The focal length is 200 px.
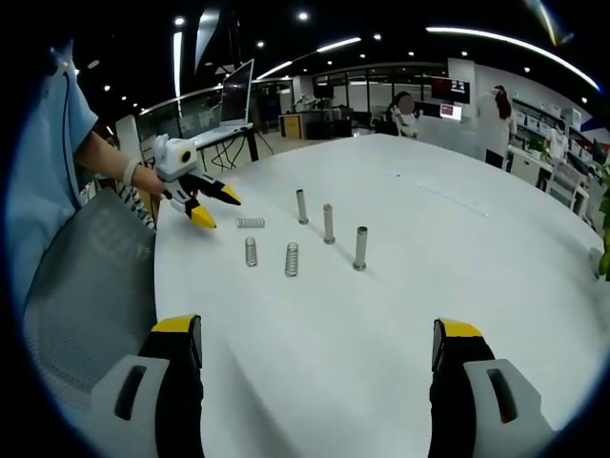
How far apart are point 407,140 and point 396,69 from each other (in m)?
4.881

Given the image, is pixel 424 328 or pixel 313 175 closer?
pixel 424 328

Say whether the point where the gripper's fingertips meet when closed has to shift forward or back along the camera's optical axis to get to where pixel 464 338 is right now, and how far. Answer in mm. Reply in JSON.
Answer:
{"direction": "back", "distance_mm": 60}

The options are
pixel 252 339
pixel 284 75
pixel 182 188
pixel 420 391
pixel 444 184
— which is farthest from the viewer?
pixel 284 75

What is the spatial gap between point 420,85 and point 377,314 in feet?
18.555

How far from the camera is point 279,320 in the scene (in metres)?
0.195

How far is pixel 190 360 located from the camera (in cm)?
5.9

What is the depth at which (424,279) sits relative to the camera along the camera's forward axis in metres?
0.217

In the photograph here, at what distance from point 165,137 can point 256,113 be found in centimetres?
584.8

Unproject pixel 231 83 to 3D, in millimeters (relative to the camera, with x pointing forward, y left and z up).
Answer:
(601, 331, 604)

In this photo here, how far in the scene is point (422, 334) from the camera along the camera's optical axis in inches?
6.36

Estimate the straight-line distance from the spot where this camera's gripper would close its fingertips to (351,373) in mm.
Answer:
70

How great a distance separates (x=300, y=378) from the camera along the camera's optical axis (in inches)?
5.65

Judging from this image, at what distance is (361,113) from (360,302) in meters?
5.412

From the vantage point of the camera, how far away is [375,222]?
0.323 metres

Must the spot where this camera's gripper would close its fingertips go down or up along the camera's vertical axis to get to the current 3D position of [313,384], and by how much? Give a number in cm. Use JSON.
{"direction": "down", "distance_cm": 6.8}

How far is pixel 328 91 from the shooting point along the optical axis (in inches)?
172.49

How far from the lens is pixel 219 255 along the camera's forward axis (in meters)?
0.289

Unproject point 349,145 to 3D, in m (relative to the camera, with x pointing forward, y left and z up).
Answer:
(0.806, -0.157, 0.378)

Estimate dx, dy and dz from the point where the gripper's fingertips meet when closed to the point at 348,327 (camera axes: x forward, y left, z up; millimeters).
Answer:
(57, -31, -32)

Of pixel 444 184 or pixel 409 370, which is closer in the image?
pixel 409 370

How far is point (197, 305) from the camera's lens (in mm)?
212

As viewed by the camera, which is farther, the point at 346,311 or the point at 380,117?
the point at 380,117

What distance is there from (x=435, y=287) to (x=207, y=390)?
271 millimetres

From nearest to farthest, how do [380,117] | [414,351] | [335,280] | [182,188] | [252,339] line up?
1. [414,351]
2. [252,339]
3. [335,280]
4. [182,188]
5. [380,117]

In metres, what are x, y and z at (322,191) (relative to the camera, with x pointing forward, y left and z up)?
(0.436, -0.021, 0.091)

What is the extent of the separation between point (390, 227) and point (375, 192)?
0.132m
